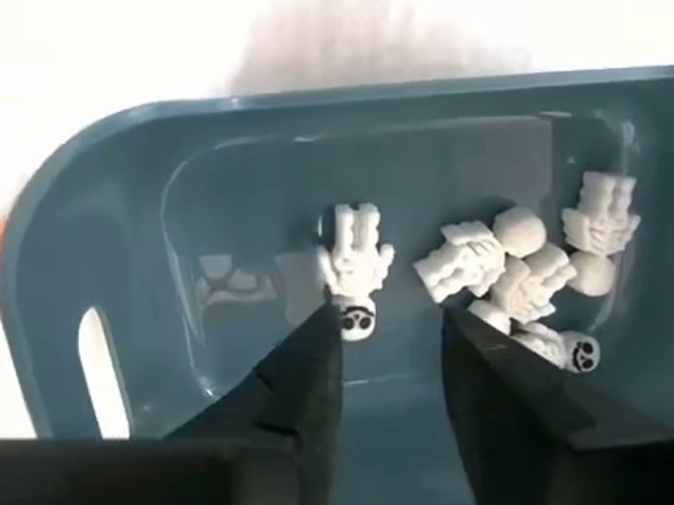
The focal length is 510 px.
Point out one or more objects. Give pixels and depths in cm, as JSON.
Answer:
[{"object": "blue-grey bin", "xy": [404, 172], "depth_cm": 13.2}, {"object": "white skeletons", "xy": [523, 275], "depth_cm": 13.5}]

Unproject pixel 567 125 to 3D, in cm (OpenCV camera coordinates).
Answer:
(6.1, -3.4, 13.4)

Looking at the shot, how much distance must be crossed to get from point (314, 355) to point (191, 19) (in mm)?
81

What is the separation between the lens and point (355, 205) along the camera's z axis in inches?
5.23

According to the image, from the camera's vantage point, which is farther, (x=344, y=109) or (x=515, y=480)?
(x=344, y=109)

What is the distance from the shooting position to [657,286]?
0.142m

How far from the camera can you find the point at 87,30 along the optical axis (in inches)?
4.38

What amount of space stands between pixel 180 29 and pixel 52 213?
0.063 metres

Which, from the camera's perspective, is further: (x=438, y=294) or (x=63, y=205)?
(x=438, y=294)

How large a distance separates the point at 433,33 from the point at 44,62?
0.088m

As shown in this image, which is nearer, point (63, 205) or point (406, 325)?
point (63, 205)

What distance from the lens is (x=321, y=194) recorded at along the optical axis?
0.131 m

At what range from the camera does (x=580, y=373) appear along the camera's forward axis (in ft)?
0.498

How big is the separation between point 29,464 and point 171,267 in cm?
9.9

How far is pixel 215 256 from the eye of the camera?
5.18 inches

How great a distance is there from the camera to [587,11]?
0.128 meters

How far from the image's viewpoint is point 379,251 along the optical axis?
0.134 meters

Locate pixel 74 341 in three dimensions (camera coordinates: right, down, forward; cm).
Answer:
(-4.1, 1.4, 8.2)
